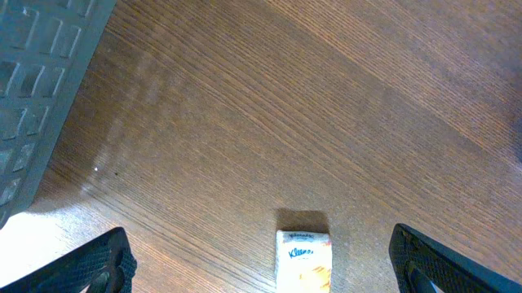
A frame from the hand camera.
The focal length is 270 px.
TCP lateral offset to the dark grey basket at (51, 28) (inches; use signs: + is right) = -6.1
end effector advance needed to reach the dark grey basket at (51, 28) (inches) = 5.6
the dark grey basket at (51, 28) up/down from approach axis (gripper frame) (inches; count up as positive) = 2.6
